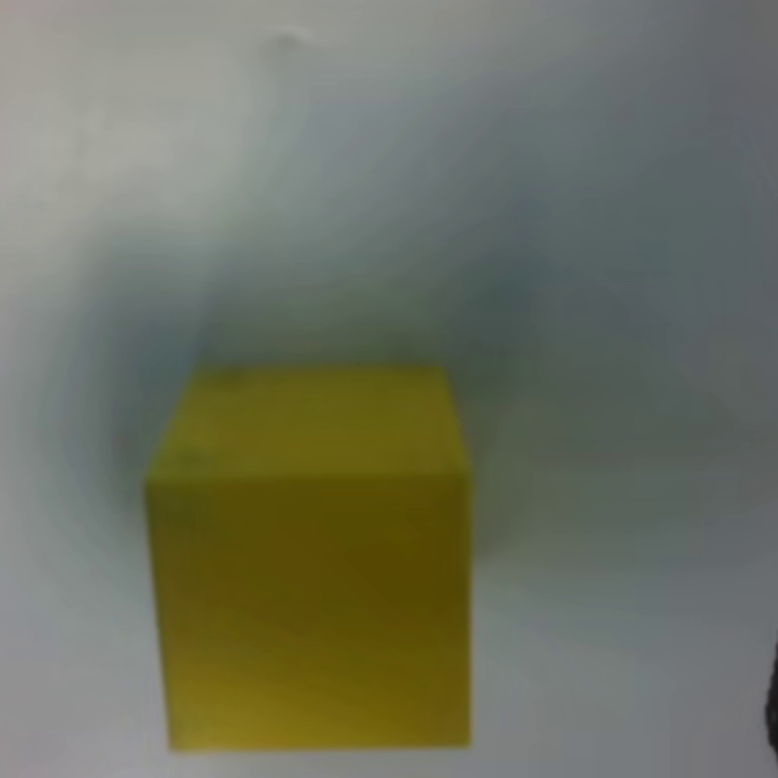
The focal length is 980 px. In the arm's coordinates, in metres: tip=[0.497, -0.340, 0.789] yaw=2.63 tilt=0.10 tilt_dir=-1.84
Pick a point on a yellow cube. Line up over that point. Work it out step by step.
Yellow cube: at (314, 549)
Where the gripper would land: (356, 642)
Gap right in the image ≈ -0.005 m
Gap up in the image ≈ 0.012 m
Image right, in the arm's axes = (cos(yaw), sin(yaw)) = (cos(2.63), sin(2.63)) = (-0.872, 0.490)
Image up, in the arm's axes = (-sin(yaw), cos(yaw)) = (-0.490, -0.872)
Move = gap right × image right + gap up × image up = -0.005 × (-0.872, 0.490) + 0.012 × (-0.490, -0.872) = (-0.002, -0.013) m
Goal = tip + move = (0.497, -0.340) + (-0.002, -0.013) = (0.495, -0.353) m
Length of the move = √((-0.002)² + (-0.013)²) = 0.013 m
Lined up to begin with (within 0.02 m)? 0.013 < 0.02, so yes
